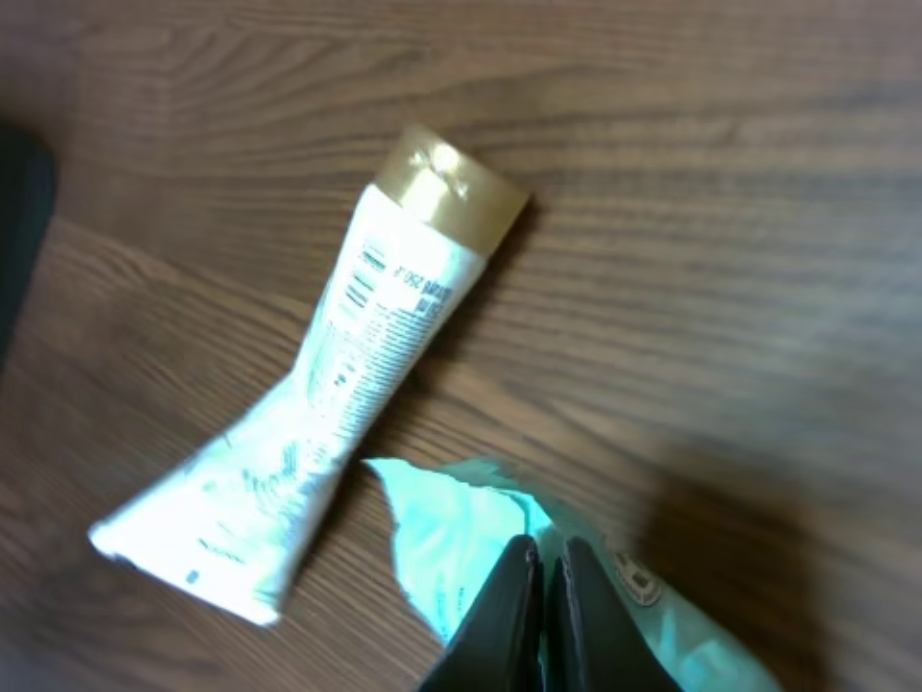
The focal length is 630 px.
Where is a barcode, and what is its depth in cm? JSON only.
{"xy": [367, 270], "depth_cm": 19.9}
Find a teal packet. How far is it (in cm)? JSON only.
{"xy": [465, 508], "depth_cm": 10.8}
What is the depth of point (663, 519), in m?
0.196
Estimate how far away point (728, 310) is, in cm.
19.4
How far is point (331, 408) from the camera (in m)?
0.206
